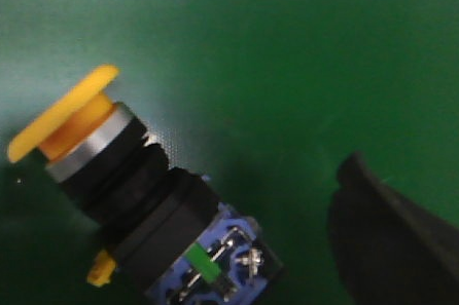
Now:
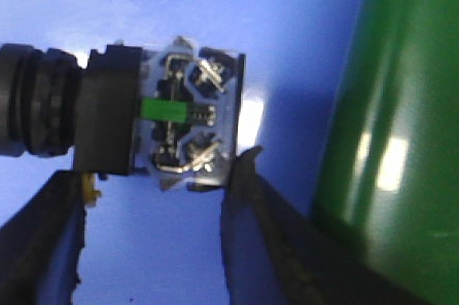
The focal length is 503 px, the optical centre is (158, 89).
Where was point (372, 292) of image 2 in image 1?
on the gripper
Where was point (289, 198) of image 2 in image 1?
out of view
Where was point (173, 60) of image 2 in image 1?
moved
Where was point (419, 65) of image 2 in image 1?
out of view
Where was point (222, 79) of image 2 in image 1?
moved
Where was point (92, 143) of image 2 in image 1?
moved
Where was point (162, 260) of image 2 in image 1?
out of view
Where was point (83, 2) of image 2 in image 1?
out of view
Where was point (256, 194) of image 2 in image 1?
on the gripper
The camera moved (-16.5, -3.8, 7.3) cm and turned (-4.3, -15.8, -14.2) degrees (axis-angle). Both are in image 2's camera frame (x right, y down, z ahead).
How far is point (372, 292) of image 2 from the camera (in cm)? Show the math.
Same point in image 1: it moves with the camera, so can't triangulate
Depth ≈ 7.2 cm
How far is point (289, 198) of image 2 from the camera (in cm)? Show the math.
Same point in image 1: out of view, so can't triangulate
Depth ≈ 16.7 cm
